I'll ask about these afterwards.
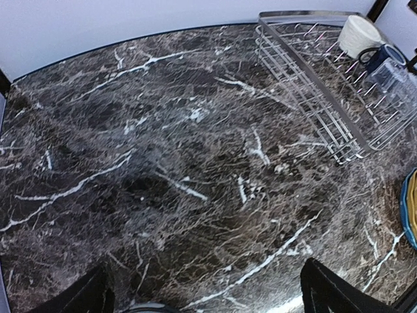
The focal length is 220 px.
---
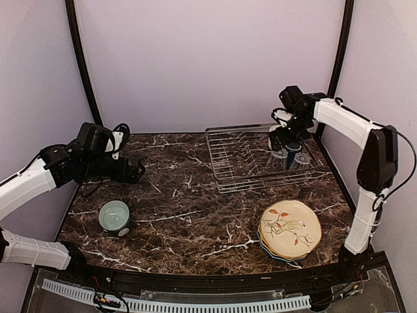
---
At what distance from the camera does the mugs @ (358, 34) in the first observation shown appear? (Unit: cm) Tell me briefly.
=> Close to 38.6 centimetres.
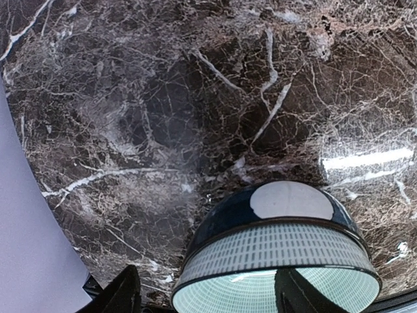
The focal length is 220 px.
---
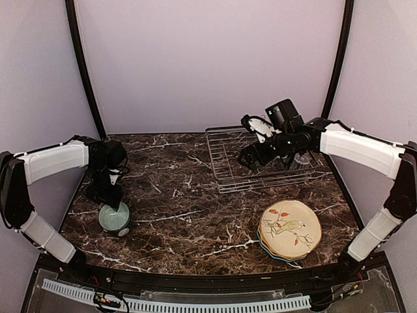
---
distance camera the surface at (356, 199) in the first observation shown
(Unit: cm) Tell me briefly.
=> Somewhere near 32.5 centimetres.
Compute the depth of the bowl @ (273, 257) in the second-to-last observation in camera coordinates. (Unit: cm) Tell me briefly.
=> Depth: 7.0 centimetres.
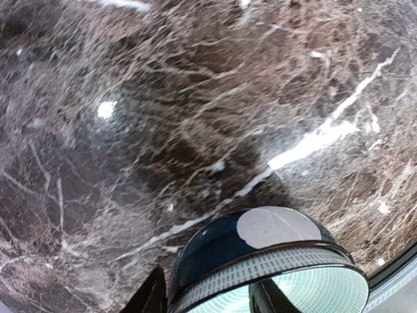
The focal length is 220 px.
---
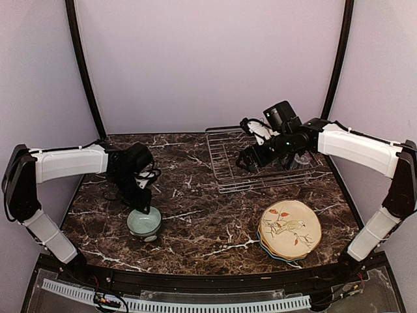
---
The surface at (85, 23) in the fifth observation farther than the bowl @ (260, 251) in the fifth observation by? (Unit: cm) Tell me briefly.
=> Roughly 2.0 centimetres.
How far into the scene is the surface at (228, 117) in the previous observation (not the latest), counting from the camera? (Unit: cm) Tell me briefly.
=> Depth: 12.6 centimetres.
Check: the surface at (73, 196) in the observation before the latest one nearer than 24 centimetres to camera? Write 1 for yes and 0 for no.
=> 1
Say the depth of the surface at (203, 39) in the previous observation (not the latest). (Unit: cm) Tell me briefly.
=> Around 11.1 centimetres.
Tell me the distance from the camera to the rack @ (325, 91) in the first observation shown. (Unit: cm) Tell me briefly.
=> 27.2 centimetres.
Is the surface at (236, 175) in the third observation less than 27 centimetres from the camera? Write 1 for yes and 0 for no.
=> 1
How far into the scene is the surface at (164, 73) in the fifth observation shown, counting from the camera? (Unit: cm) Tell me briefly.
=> It's 11.6 centimetres away.
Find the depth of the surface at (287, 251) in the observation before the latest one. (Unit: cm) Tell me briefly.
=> 7.8 centimetres.
